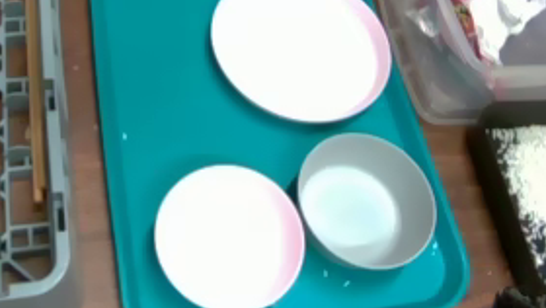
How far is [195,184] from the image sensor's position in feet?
1.731

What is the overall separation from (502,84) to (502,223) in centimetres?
12.7

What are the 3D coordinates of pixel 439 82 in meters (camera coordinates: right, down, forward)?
(0.161, -0.072, 0.646)

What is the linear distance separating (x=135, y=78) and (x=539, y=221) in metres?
0.406

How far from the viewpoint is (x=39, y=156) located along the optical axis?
52.0 cm

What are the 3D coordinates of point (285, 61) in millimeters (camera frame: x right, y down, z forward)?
(11, -95, 648)

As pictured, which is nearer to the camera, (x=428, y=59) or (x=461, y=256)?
(x=461, y=256)

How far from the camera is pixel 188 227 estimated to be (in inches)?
20.66

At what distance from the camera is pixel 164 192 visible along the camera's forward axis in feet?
1.852

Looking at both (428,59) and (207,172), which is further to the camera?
(428,59)

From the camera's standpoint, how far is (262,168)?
1.961 ft

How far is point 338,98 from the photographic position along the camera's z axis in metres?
0.641

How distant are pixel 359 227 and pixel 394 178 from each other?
0.185 ft

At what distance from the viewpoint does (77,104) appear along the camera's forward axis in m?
0.583

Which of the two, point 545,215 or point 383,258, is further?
point 545,215

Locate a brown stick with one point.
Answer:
(34, 84)

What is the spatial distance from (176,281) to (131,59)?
23.8cm

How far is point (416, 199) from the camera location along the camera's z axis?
0.593m
